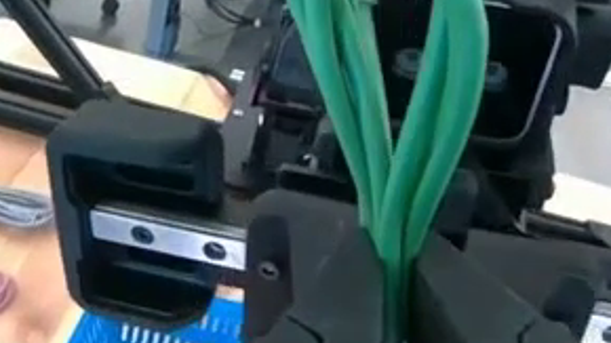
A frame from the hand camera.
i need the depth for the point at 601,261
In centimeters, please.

Approx. 15.4 centimeters

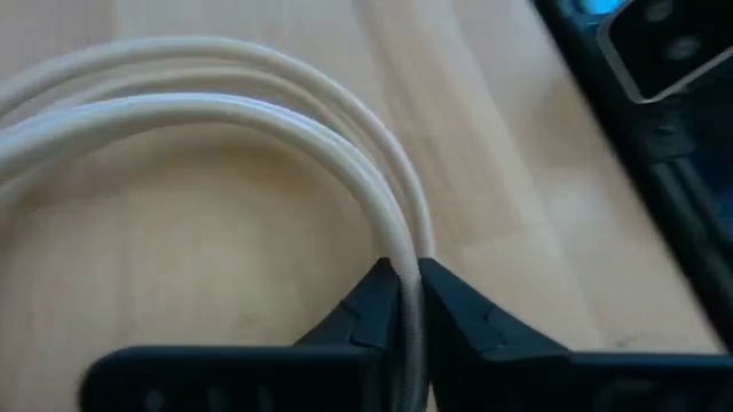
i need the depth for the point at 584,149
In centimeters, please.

Approx. 15.6 centimeters

